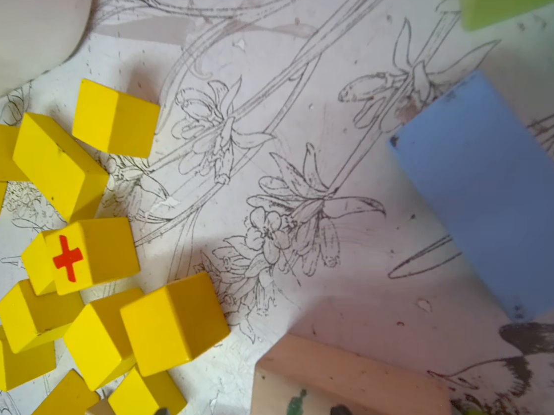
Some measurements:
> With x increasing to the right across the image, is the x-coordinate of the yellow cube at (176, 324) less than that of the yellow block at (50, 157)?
no
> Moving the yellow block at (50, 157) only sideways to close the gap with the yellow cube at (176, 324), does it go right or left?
right
